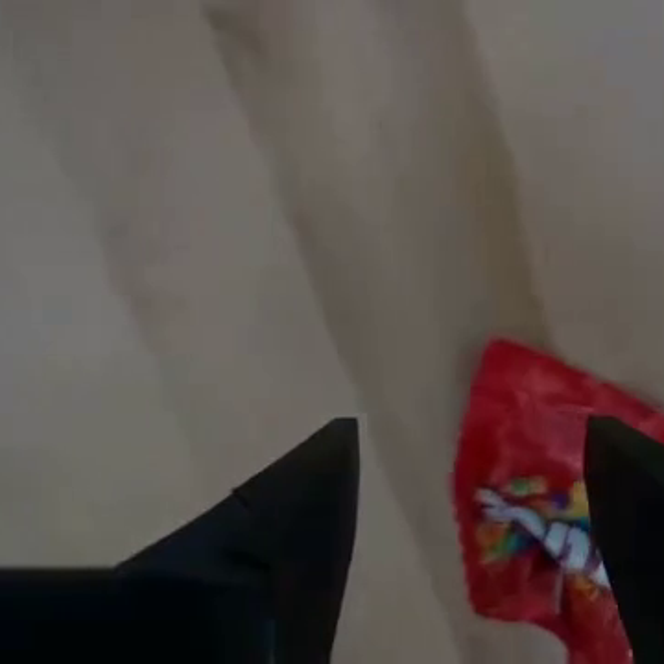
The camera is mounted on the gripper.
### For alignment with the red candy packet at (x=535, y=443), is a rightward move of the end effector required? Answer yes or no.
Yes

